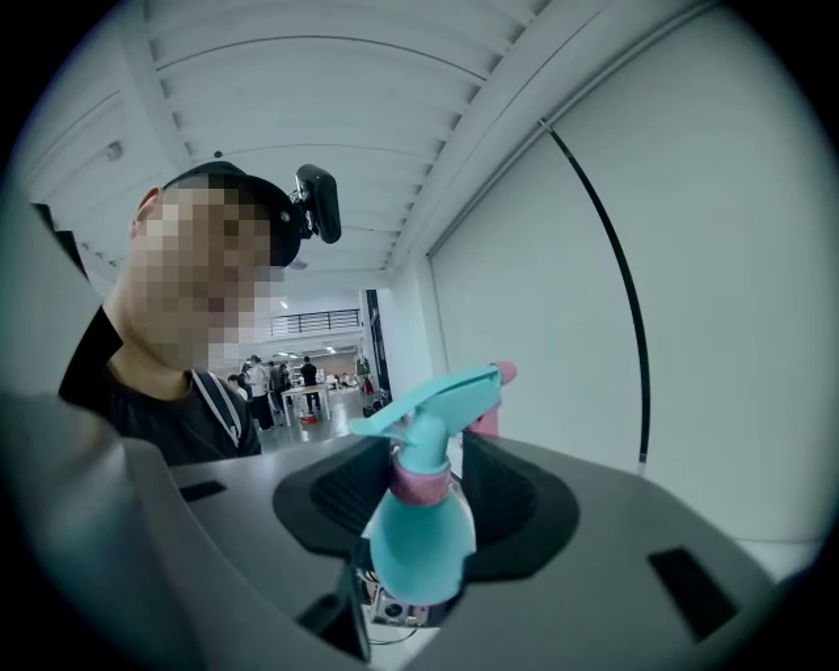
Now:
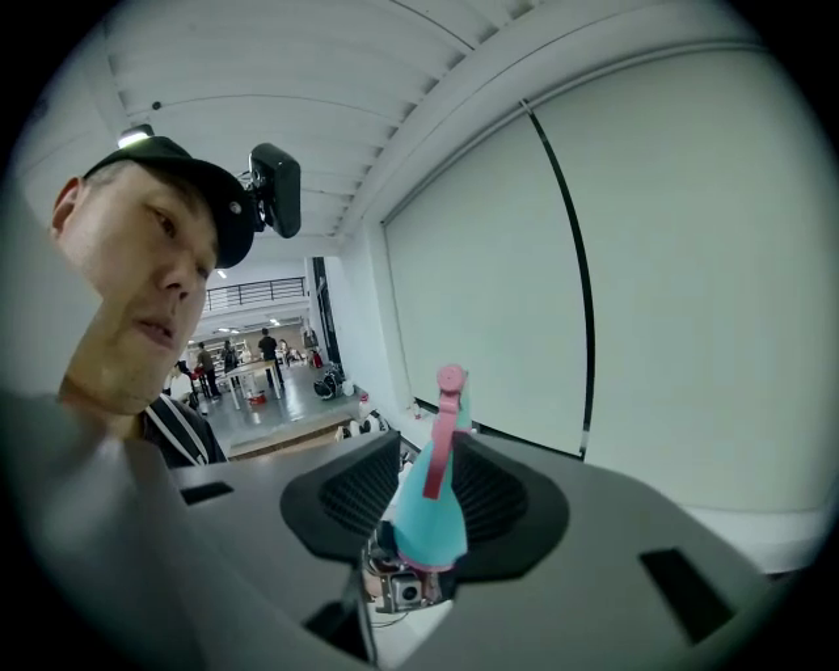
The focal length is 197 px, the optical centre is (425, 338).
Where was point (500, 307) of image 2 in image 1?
[545, 328]
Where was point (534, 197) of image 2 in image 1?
[567, 212]
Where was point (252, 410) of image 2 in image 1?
[302, 429]
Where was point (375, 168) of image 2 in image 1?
[417, 204]
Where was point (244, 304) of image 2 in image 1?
[303, 332]
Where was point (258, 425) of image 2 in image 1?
[306, 442]
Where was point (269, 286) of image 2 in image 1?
[327, 316]
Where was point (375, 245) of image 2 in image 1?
[422, 276]
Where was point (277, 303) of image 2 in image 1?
[333, 332]
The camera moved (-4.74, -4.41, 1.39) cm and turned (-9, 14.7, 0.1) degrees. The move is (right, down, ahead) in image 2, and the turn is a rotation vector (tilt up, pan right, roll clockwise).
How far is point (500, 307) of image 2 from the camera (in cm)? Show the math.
Same point in image 1: (545, 328)
Lens distortion: too large to triangulate
Depth ≈ 118.4 cm
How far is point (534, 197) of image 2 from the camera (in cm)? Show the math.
Same point in image 1: (567, 212)
Lens distortion: too large to triangulate
Depth ≈ 84.2 cm
